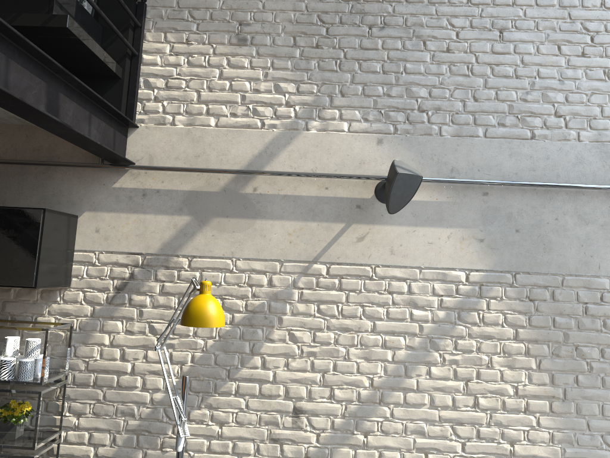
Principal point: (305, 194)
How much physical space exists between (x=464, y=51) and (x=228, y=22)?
4.86 feet

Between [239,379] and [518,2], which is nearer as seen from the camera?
[239,379]

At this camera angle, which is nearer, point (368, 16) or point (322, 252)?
point (322, 252)

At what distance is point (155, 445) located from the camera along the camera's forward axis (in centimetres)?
297

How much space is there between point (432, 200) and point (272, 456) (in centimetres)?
171

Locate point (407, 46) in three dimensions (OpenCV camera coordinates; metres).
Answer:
(0.63, -0.92, 3.25)

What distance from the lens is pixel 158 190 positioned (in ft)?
10.4

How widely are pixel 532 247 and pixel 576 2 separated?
5.08 feet

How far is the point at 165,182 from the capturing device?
3.18 m

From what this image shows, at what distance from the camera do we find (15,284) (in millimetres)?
2742

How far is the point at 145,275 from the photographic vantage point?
122 inches

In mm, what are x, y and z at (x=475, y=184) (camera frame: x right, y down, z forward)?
(1006, -60, 3118)

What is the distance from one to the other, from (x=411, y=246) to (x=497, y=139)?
82 centimetres

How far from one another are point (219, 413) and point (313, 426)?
54 centimetres

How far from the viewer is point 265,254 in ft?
10.2

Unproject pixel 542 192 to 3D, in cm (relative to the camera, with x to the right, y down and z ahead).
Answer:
(140, -1, 310)

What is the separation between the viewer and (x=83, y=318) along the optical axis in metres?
3.09

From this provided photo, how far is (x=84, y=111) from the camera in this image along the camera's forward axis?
2655 mm

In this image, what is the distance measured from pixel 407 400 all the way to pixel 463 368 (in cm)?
37

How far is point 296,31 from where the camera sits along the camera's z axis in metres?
3.29

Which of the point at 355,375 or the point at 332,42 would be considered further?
the point at 332,42
